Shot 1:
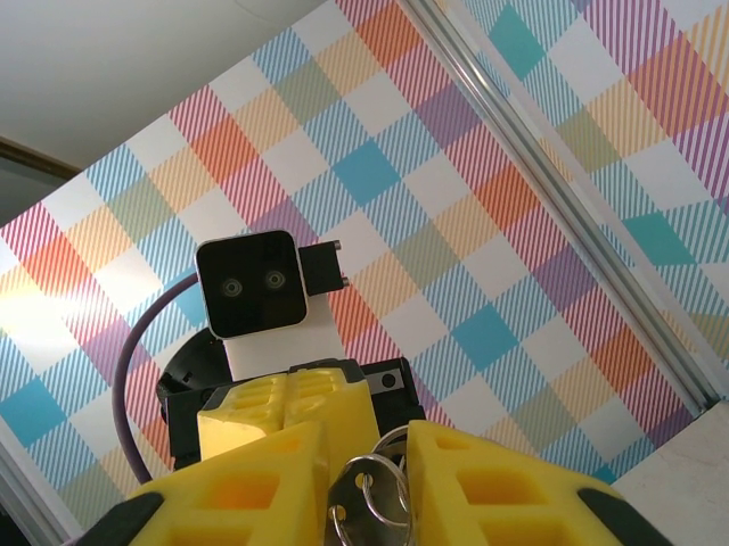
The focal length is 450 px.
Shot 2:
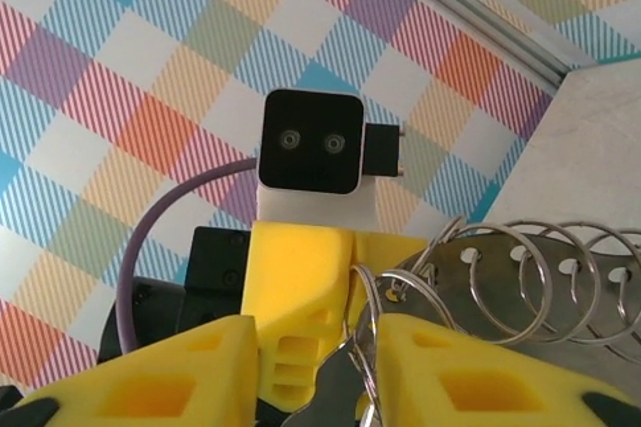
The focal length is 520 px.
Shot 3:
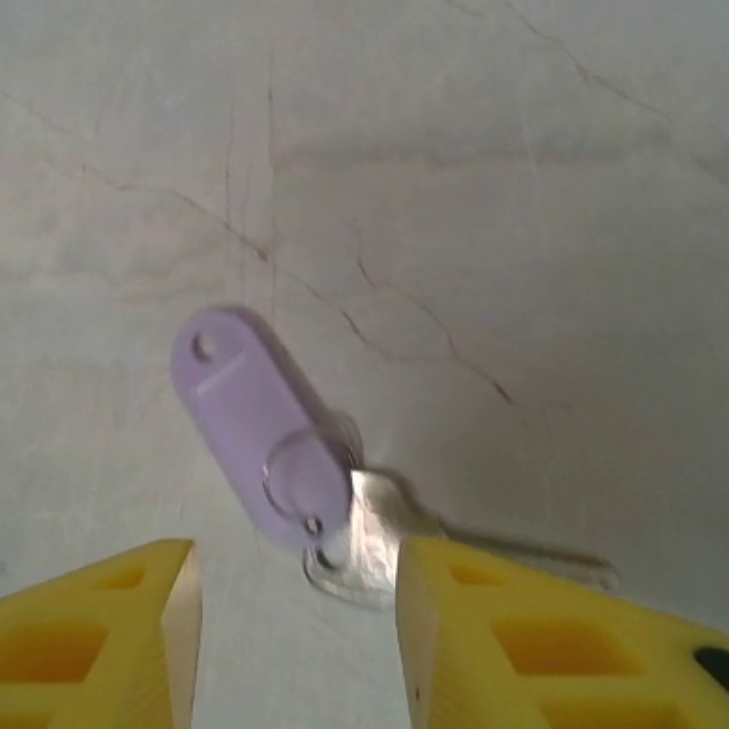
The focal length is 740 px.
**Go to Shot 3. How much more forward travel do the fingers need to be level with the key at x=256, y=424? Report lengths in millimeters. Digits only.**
47

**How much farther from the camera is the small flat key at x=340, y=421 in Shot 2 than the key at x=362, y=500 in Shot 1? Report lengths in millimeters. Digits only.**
27

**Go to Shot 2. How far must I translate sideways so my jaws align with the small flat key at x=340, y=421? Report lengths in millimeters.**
right 7

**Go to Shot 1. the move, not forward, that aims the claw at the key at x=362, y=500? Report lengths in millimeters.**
left 1 / down 24

